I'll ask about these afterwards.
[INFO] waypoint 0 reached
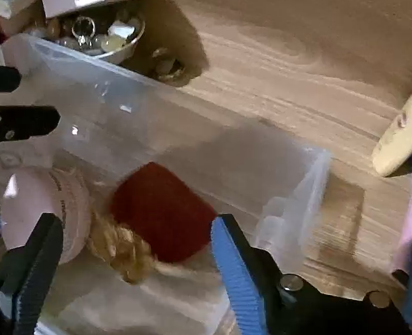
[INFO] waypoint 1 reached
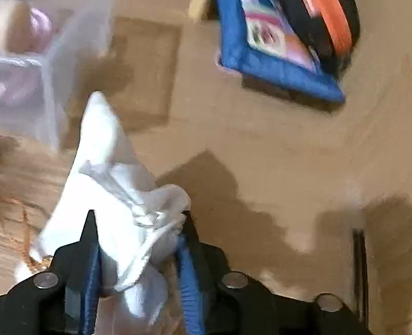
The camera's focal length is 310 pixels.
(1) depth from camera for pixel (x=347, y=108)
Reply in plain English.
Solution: Seen from the camera, pixel (x=347, y=108) lies at a depth of 29.2 cm.
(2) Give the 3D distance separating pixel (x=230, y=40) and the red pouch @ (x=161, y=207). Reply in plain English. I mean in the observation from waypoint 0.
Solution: From pixel (x=230, y=40) to the red pouch @ (x=161, y=207) it is 18.3 cm.
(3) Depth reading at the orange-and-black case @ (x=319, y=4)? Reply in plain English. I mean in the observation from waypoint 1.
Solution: The depth of the orange-and-black case @ (x=319, y=4) is 24.9 cm.
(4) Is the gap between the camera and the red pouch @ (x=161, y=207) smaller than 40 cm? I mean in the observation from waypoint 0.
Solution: Yes
